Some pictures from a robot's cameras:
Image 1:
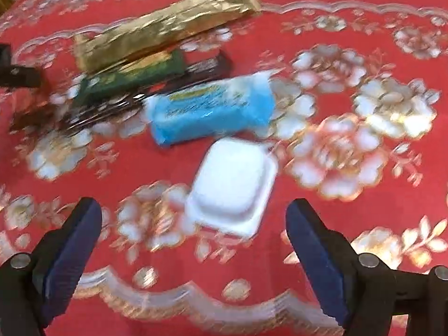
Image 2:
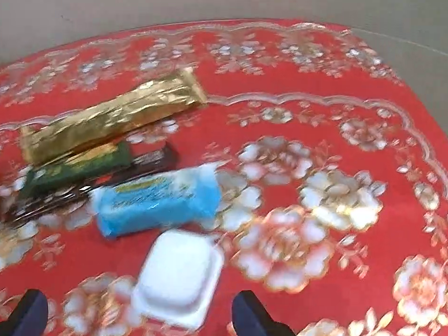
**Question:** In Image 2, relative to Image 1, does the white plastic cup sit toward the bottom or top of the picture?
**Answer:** Bottom.

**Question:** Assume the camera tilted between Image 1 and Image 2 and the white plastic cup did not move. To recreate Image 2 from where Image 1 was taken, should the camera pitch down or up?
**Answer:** Up.

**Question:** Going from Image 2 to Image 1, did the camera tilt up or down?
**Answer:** Down.

